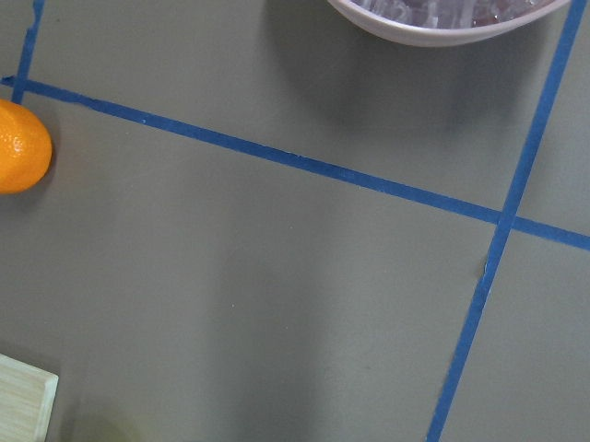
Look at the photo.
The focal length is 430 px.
depth order pixel 103,314 vs pixel 562,141 - farther = Pixel 103,314
pixel 5,20 depth (from camera) = 35.1 cm
distance from camera to pixel 131,22 = 33.8 cm
straight-line distance pixel 182,384 to pixel 5,20 = 33.5 cm
pixel 17,58 range from camera = 35.1 cm
